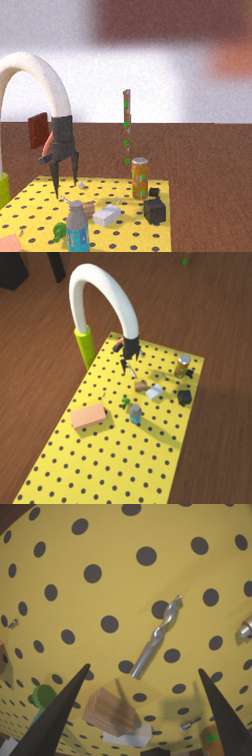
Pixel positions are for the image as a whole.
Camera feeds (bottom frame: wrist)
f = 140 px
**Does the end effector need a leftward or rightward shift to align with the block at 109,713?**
Left for the block at 109,713.

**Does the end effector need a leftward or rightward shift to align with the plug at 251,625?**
Right for the plug at 251,625.

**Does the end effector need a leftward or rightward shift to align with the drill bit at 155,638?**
Right for the drill bit at 155,638.

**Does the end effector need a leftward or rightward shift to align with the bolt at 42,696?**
Left for the bolt at 42,696.

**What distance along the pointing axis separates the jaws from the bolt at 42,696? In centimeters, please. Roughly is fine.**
Approximately 1cm.

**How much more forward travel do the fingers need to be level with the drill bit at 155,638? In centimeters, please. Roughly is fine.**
Roughly 4cm ahead of the tips.

